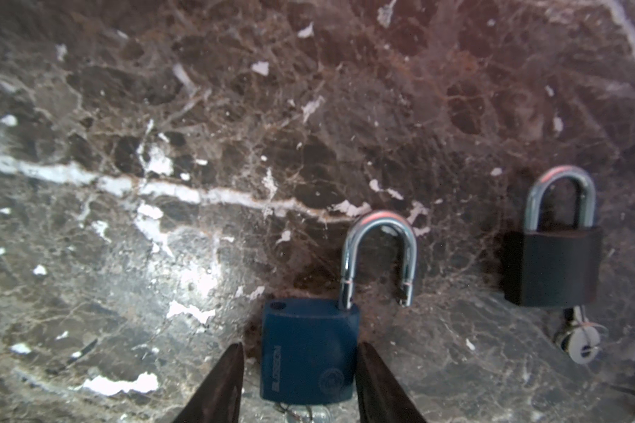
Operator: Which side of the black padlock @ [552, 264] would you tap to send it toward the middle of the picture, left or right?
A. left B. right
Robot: B
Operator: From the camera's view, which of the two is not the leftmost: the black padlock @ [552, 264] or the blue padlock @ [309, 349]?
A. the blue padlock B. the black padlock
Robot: B
